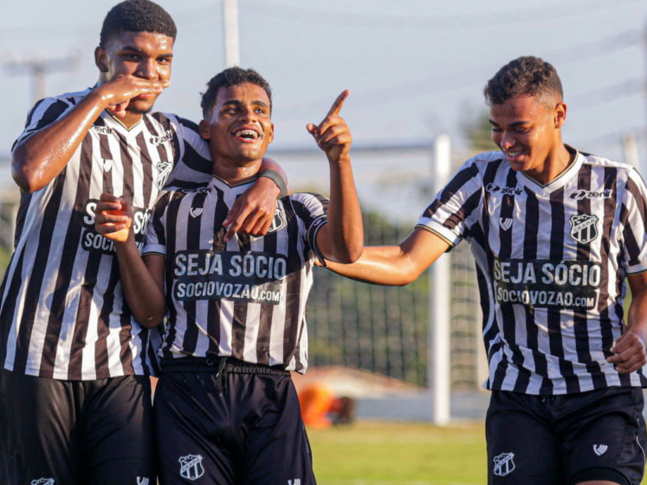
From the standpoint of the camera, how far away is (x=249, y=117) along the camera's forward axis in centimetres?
737

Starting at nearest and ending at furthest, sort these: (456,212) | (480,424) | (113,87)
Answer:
(113,87), (456,212), (480,424)

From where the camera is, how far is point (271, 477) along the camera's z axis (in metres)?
6.71

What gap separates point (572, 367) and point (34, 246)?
2197 mm

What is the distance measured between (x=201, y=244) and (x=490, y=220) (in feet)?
4.40

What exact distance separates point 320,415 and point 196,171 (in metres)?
17.5

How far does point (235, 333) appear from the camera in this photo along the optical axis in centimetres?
701

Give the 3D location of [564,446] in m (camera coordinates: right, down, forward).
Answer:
(0.95, 0.81, 7.19)

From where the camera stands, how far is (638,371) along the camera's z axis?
7.31 metres

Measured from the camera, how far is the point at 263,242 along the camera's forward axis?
7206 millimetres

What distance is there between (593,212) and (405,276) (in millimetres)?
845

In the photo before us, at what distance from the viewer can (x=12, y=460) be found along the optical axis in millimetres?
6836

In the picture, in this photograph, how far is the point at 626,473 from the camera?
6887 mm

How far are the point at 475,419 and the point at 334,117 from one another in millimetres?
20725

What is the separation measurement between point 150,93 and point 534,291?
5.81 feet

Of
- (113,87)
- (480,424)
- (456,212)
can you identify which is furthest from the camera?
(480,424)

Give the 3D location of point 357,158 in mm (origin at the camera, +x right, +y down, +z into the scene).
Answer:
(513, -1270, 27551)

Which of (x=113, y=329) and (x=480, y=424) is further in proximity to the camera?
(x=480, y=424)

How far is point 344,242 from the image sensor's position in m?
6.63

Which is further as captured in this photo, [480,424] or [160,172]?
[480,424]

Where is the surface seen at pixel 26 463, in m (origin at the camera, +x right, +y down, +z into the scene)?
(-1.11, 0.83, 6.76)

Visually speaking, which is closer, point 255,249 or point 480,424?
point 255,249

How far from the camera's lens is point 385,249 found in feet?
25.5
